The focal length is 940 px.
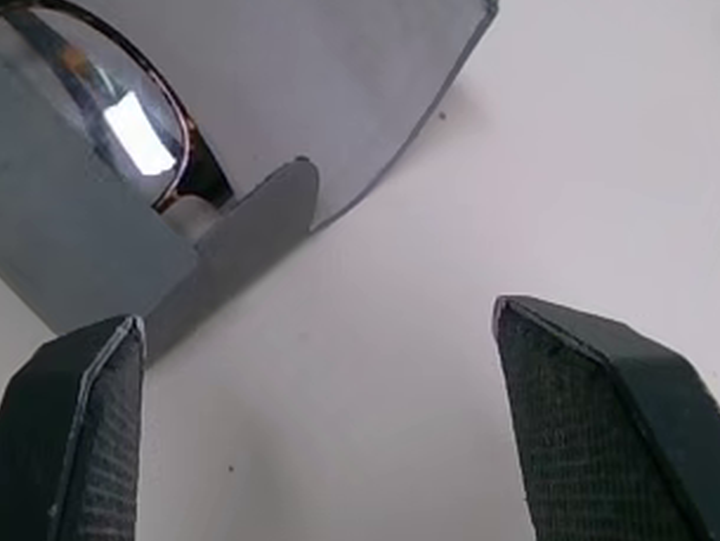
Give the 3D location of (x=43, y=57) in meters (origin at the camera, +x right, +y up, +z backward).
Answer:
(-0.065, 0.044, -0.185)

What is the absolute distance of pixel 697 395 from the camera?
7.5 cm

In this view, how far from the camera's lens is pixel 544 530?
92mm

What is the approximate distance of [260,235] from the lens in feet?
0.59

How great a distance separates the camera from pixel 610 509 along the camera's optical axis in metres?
0.08

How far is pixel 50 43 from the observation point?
18.7 cm

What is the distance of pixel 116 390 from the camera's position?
81 millimetres

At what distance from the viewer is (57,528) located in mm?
62

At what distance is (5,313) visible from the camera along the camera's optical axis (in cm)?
17.2

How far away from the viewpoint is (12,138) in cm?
15.8
